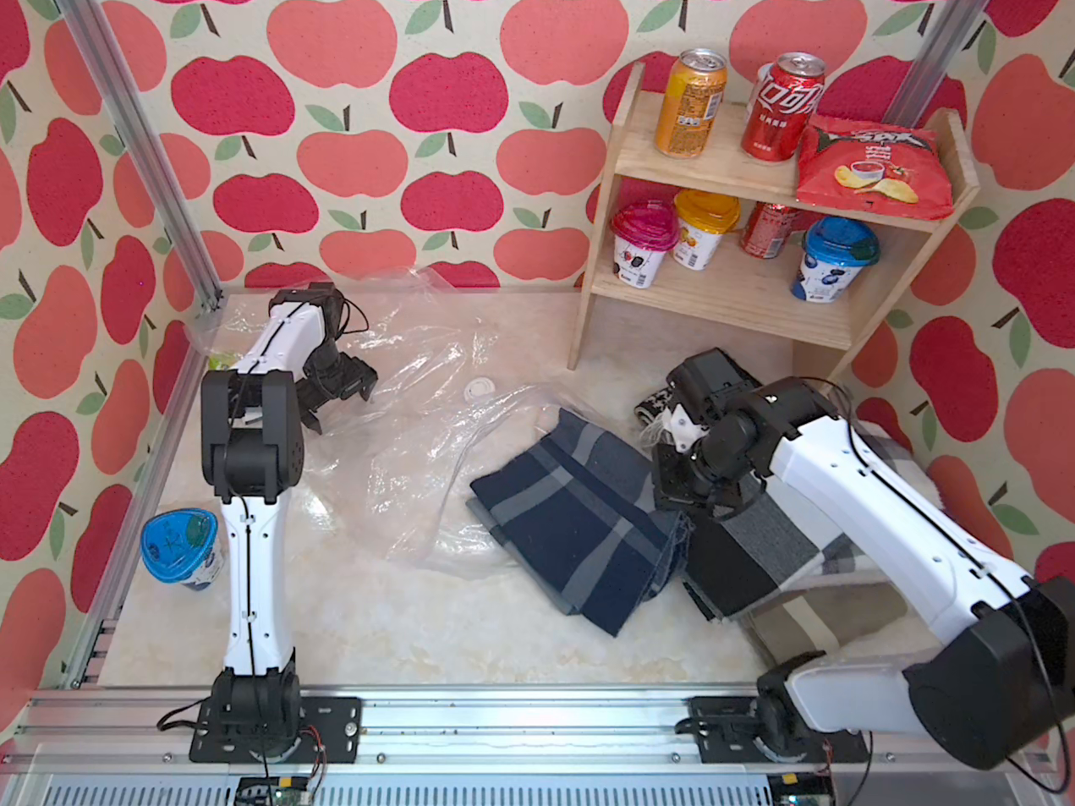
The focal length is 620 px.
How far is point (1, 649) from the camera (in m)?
0.713
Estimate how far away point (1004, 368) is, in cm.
78.3
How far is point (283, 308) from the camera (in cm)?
79.9
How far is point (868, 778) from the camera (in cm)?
70.7
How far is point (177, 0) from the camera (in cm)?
86.4
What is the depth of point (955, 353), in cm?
86.6
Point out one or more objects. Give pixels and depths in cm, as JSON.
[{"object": "black white check scarf", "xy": [739, 561], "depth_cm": 81.0}, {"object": "black white houndstooth scarf", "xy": [745, 377], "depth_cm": 105.0}, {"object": "wooden two-tier shelf", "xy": [750, 298], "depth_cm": 93.8}, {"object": "pink lid cup", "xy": [643, 230], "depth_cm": 87.1}, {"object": "orange drink can", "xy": [688, 110], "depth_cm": 73.1}, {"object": "aluminium front rail frame", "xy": [52, 778], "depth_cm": 73.1}]
